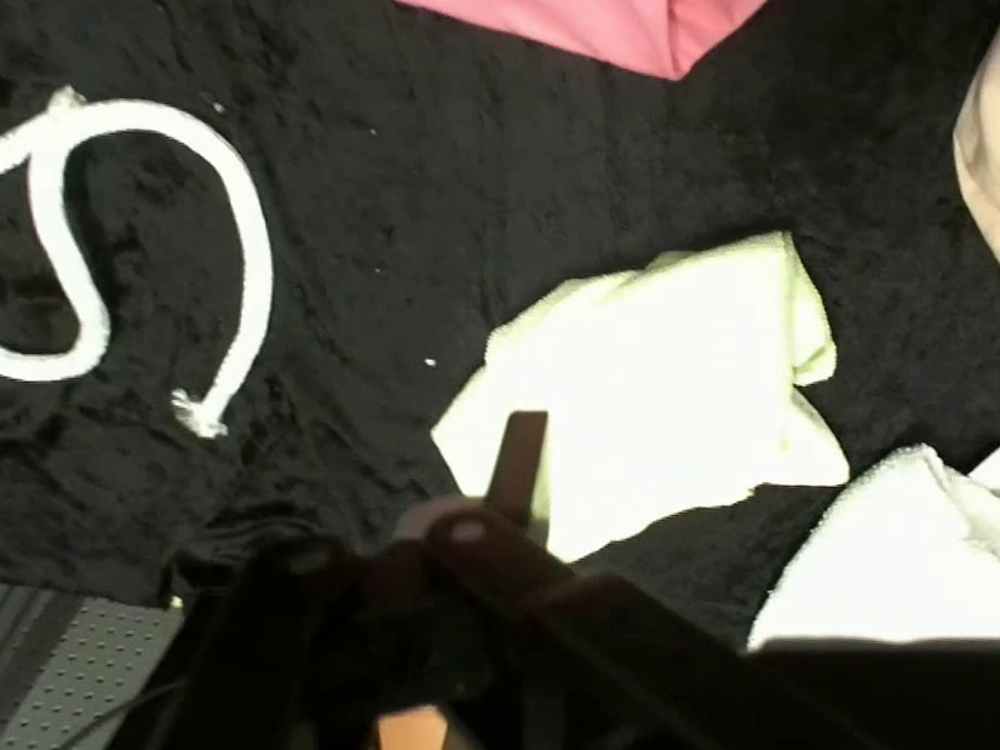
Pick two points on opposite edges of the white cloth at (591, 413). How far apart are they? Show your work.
True span ≈ 22.2 cm
Edges: (443, 456), (834, 345)
Apparent span = sqrt((834 - 443)^2 + (456 - 345)^2) = 406 px
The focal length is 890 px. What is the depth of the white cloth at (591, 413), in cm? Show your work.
Distance from the camera = focal length * true span / apparent span = 890 * 22.2 / 406 = 48.7 cm
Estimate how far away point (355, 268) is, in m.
0.477
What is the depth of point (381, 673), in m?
0.112
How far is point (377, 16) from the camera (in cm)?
41.5
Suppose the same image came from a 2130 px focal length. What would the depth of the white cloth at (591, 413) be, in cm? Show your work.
Distance from the camera = focal length * true span / apparent span = 2130 * 22.2 / 406 = 116.5 cm
